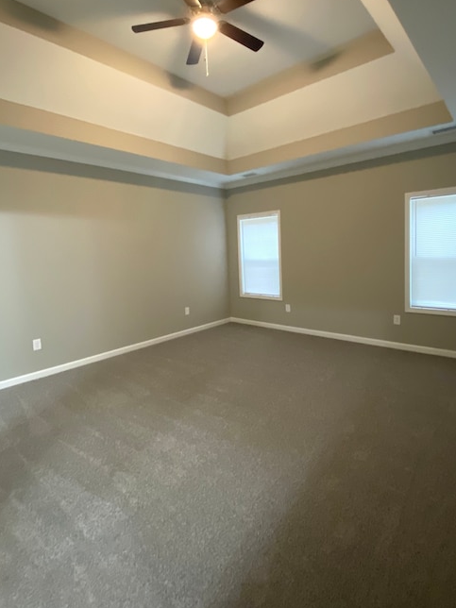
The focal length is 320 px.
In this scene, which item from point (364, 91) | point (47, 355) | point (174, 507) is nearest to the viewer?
point (174, 507)

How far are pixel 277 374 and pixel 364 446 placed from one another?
140 cm

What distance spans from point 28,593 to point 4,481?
2.97 ft

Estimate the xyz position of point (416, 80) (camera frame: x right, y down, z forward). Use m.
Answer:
(1.90, -2.25, 2.92)

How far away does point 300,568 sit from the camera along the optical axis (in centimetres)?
150

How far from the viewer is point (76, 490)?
205 centimetres

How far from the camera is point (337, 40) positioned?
2.80 meters

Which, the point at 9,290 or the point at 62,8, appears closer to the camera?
the point at 62,8

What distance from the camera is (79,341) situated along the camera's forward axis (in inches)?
167

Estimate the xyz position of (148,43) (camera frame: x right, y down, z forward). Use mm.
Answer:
(-759, -2500, 2818)

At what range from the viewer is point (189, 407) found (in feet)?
9.86

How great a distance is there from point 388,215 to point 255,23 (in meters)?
2.73

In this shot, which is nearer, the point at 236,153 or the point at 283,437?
the point at 283,437

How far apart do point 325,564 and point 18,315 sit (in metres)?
3.73

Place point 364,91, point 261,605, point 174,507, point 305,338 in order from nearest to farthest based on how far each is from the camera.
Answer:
point 261,605, point 174,507, point 364,91, point 305,338

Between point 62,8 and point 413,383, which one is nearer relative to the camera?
point 62,8

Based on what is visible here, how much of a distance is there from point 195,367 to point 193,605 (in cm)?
262

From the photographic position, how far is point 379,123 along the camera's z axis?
11.2 ft

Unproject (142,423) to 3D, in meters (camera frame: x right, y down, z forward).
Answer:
(-0.71, 0.98, 2.77)

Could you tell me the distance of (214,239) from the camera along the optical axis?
5.78 meters

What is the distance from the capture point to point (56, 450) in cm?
245

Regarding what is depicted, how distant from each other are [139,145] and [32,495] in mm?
3548

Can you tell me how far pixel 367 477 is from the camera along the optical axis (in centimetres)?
202
